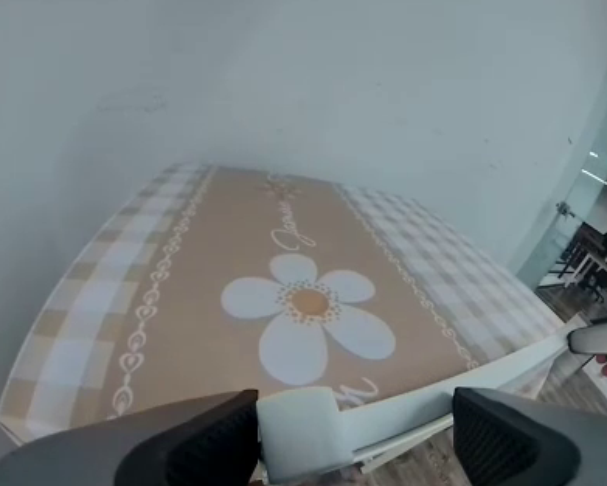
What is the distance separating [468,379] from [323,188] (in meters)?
0.55

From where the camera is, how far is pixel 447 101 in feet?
2.21

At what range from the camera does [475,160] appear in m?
0.82

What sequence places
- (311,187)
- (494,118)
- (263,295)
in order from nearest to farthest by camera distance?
(263,295), (311,187), (494,118)

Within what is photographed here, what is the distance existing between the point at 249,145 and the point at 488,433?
0.73 metres

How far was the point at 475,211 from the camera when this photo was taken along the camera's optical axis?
3.154 ft

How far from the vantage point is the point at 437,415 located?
0.08 meters

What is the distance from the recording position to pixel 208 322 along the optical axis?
198mm

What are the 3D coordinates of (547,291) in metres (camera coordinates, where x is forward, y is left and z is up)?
(2.083, -3.290, -0.558)

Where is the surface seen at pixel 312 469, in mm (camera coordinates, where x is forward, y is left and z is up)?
(62, 1, -81)

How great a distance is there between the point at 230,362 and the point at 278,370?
0.04 metres

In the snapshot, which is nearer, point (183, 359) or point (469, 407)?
point (469, 407)

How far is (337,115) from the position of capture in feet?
2.16

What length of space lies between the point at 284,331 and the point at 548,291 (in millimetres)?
3892

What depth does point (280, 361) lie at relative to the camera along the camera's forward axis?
175 mm

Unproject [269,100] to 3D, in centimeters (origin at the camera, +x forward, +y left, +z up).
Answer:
(60.8, 10.3, 38.2)

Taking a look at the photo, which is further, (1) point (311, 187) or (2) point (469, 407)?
(1) point (311, 187)

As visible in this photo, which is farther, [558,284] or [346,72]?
[558,284]

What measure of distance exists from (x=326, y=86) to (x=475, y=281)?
0.63m

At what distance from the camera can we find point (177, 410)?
66mm

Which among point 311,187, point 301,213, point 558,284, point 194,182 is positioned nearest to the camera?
point 301,213

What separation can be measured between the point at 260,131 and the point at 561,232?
1991mm

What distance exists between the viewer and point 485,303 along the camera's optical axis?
290 mm
